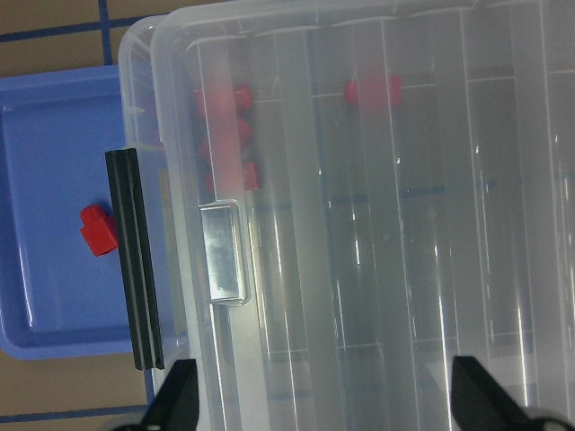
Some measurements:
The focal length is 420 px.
Find the depth of the spot at pixel 1,349. In millimetres, please.
=> 525 mm
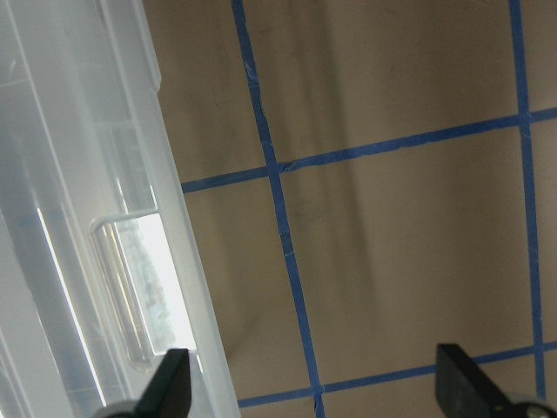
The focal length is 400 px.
Find the depth of the spot at pixel 134,73. In millimetres, please.
=> 194 mm
